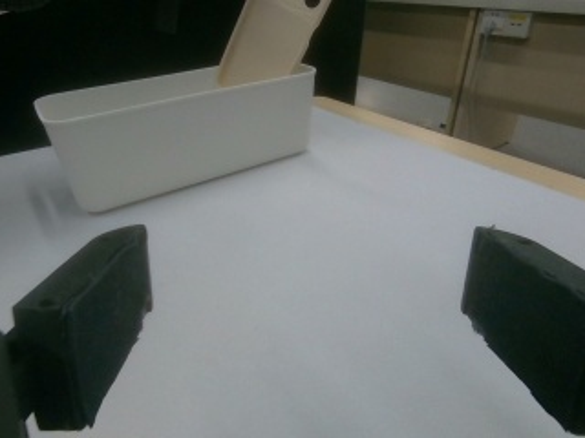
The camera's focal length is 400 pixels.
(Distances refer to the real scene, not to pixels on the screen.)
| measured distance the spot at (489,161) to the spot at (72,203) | 47 centimeters |
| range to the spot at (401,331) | 25 centimeters |
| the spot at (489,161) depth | 49 centimeters |
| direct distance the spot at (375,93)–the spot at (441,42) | 89 centimeters |
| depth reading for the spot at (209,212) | 36 centimeters |
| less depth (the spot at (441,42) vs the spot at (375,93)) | the spot at (441,42) |
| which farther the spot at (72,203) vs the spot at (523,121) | the spot at (523,121) |
